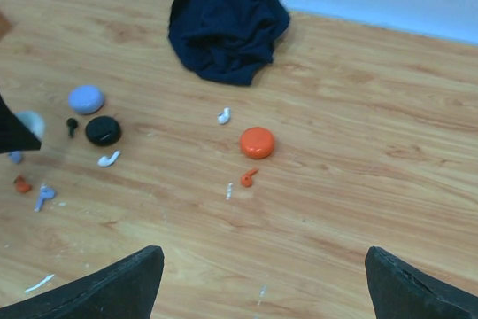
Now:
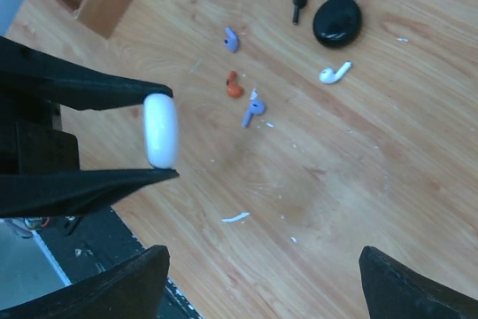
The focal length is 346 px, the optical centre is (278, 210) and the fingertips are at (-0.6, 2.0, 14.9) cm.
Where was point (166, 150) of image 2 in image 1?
out of view
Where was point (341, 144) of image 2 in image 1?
[125, 201]
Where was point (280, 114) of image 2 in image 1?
[70, 195]
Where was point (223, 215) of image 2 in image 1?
[25, 286]
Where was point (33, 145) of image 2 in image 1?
out of view
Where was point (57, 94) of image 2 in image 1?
out of view
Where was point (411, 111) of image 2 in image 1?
[167, 169]
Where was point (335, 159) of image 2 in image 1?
[122, 211]
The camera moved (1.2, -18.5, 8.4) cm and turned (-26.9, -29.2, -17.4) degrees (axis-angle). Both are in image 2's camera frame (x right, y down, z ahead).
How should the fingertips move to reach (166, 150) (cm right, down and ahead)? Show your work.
Same point in image 1: out of view, so can't triangulate
Depth ≈ 21.5 cm
Right of the camera = (x - centre x) × depth / focal length = (166 - 278) × 21.5 / 346 = -7.0 cm
Down from the camera = (y - centre y) × depth / focal length = (150 - 210) × 21.5 / 346 = -3.7 cm
Offset = (right, down, depth) - fingertips = (-7.0, -3.7, 21.5) - (-0.6, 2.0, 14.9) = (-6.4, -5.7, 6.6) cm
Between the fingers? no
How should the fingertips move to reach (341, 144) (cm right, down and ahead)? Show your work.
Same point in image 1: (125, 201)
Lens distortion: small
Without the rotation = (125, 201) rotated by (26.9, 29.2, 17.4) degrees = (340, 7)
Disparity in y = 7 - 144 = -137 px
Pixels from centre = 7 - 210 = -203 px
Depth = (focal length × move down - pixels from centre × move ahead) / disparity = (346 × (-18.5) - (-203) × 8.4) / (-137) = (-6401 - (-1705.2)) / (-137) = -4695.8 / (-137) = 34.3 cm
Right of the camera = (x - centre x) × depth / focal length = (341 - 278) × 34.3 / 346 = 6.2 cm
Down from the camera = (y - centre y) × depth / focal length = (144 - 210) × 34.3 / 346 = -6.5 cm
Offset = (right, down, depth) - fingertips = (6.2, -6.5, 34.3) - (-0.6, 2.0, 14.9) = (6.8, -8.5, 19.4) cm
Between the fingers? no
